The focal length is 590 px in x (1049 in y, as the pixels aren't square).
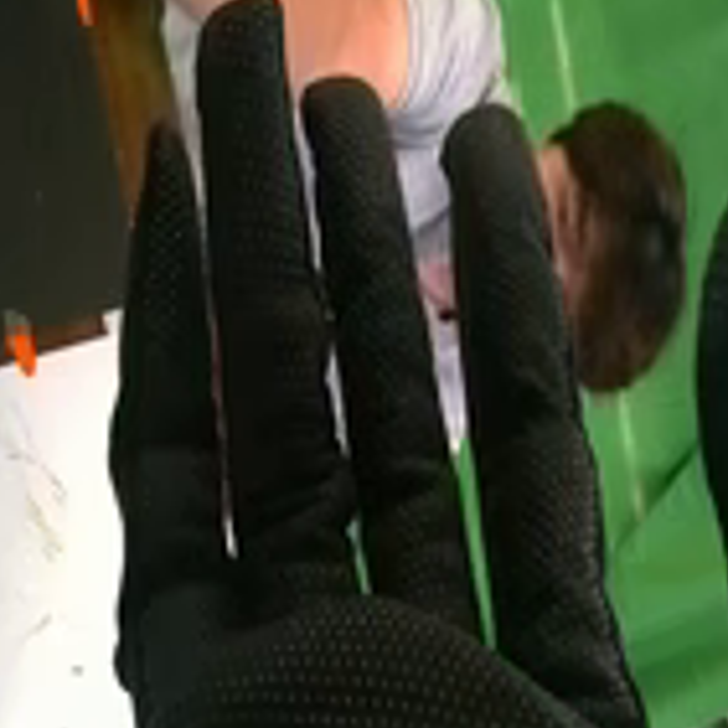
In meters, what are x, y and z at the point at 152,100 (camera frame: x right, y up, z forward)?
(-0.172, 0.120, 0.475)

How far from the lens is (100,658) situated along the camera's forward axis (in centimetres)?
29.0

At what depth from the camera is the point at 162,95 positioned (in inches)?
19.61

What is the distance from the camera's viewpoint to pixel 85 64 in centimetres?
38.0

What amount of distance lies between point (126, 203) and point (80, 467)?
13.4cm

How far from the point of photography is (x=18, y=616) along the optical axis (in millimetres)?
244

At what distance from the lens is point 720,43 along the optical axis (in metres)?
1.326

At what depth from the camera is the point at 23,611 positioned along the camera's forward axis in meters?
0.247

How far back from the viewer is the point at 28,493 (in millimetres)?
262

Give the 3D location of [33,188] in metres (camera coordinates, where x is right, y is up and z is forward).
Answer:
(-0.173, 0.052, 0.304)

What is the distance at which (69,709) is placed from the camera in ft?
0.865

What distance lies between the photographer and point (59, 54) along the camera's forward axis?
0.353 metres

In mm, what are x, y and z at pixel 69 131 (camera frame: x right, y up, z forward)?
(-176, 78, 347)
